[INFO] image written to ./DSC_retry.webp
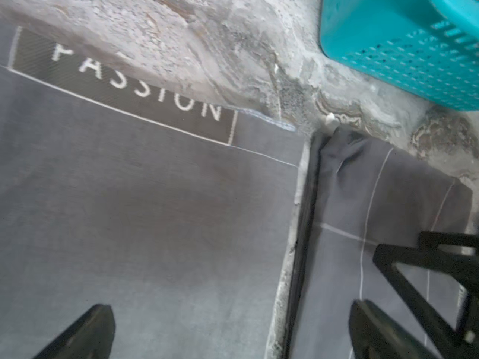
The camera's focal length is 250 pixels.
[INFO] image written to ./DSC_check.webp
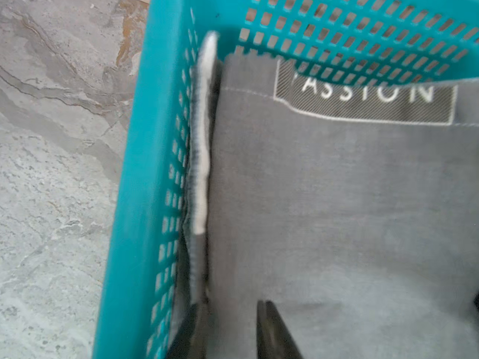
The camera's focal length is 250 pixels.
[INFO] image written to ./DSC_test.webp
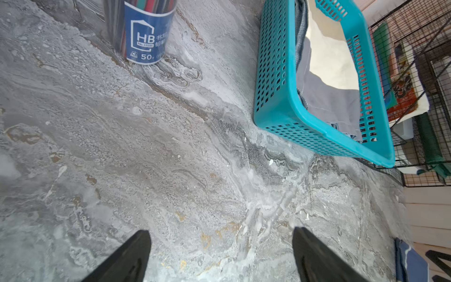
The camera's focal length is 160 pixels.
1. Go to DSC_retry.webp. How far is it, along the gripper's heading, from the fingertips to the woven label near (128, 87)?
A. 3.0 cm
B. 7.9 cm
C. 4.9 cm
B
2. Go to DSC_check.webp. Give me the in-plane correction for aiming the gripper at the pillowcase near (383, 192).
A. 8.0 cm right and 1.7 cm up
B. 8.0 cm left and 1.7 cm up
A
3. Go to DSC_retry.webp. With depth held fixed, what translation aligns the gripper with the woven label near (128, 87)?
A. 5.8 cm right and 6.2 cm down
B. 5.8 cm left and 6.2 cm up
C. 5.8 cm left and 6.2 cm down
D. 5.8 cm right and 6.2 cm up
B
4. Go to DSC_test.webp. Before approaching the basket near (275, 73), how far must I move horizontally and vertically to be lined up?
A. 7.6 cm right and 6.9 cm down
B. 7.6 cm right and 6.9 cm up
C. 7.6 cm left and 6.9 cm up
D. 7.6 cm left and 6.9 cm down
B
